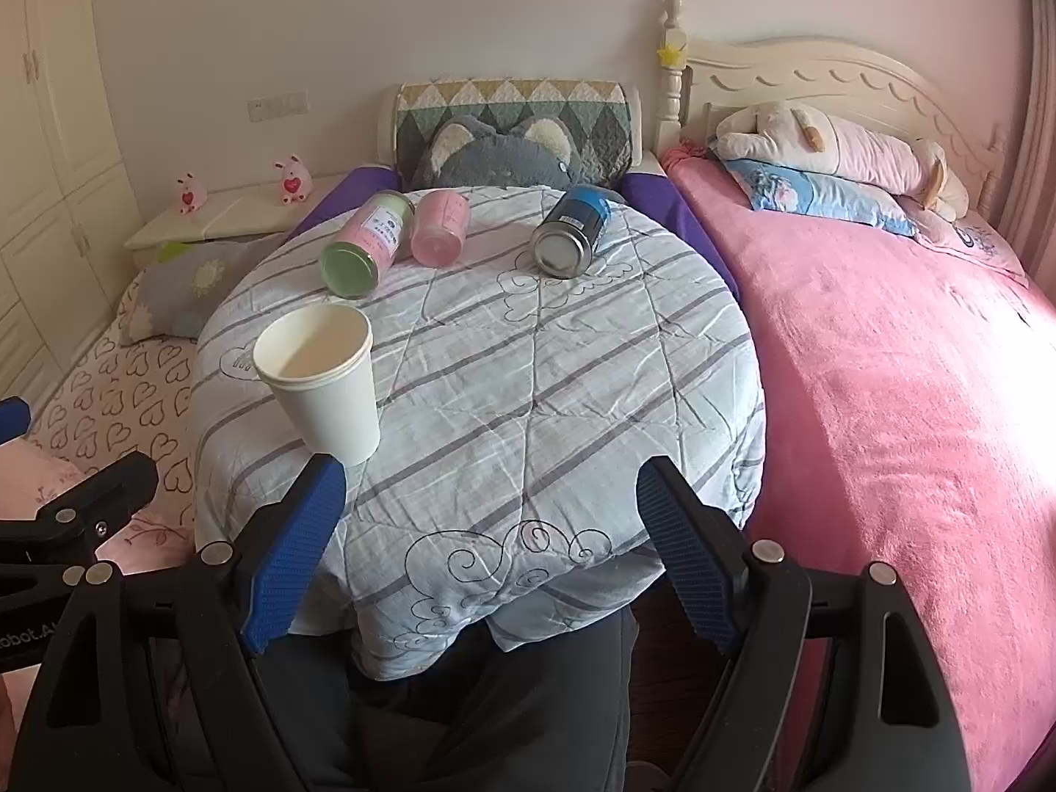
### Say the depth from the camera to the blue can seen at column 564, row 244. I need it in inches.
16.8

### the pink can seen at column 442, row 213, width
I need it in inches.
2.1

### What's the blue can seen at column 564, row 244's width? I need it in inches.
2.3

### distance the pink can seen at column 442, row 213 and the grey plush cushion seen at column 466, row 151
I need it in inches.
27.8

